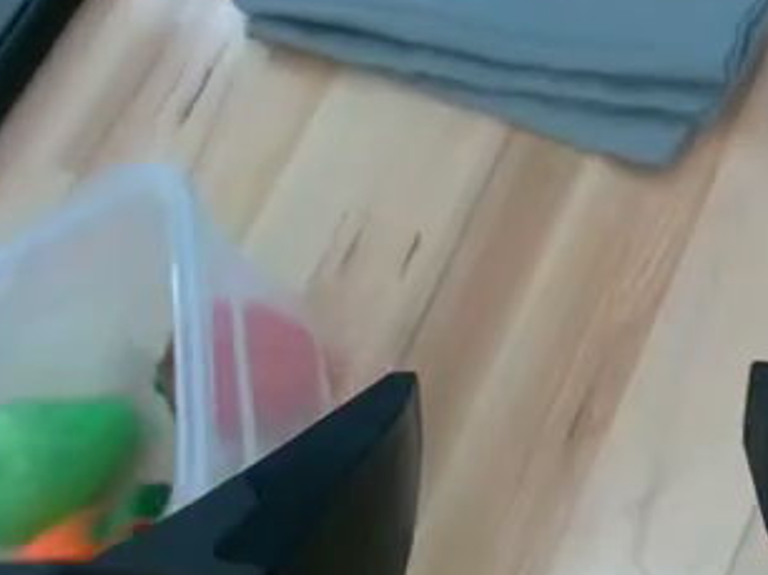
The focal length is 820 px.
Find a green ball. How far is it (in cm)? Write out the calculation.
Location: (38, 458)
Opposite edges: (16, 403), (71, 513)
Size in pixels = sqrt((71 - 16)^2 + (513 - 403)^2) = 123 px
Real size: about 4.1 cm
Distance from the camera = focal length * real size / size in pixels = 820 * 4.1 / 123 = 27.3 cm
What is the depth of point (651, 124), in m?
0.260
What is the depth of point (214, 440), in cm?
18.1
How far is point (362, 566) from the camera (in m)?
0.077
